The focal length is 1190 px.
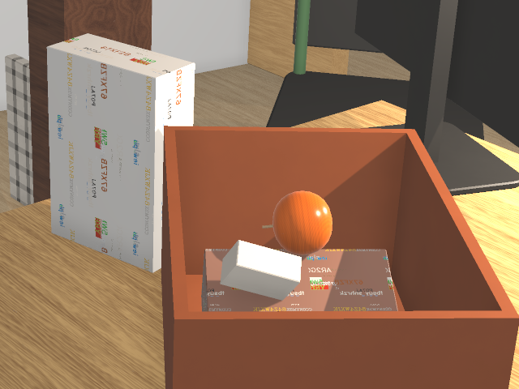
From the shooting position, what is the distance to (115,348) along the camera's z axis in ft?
3.760

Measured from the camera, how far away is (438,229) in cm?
110.0

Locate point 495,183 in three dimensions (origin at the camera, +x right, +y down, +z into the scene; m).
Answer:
(0.301, -0.014, 1.523)

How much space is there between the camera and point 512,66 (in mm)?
1388

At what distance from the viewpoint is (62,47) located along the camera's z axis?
126.2cm

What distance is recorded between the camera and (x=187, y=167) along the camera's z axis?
4.019 feet

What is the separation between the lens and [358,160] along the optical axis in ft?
4.067

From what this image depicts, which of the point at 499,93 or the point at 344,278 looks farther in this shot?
the point at 499,93

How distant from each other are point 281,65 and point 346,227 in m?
2.820

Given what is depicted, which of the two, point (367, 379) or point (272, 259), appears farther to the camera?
point (272, 259)

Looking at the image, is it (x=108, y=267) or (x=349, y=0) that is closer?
(x=108, y=267)

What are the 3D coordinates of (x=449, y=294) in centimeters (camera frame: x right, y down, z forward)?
(16.9, 8.9, 105.9)

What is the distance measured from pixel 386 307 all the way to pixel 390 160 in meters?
0.202

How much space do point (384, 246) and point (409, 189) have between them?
9.6 centimetres

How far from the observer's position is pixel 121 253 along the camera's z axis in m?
1.301

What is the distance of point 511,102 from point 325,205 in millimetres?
388

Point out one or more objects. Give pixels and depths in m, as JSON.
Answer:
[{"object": "box", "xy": [260, 270], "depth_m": 1.051}]

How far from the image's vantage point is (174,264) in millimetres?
948
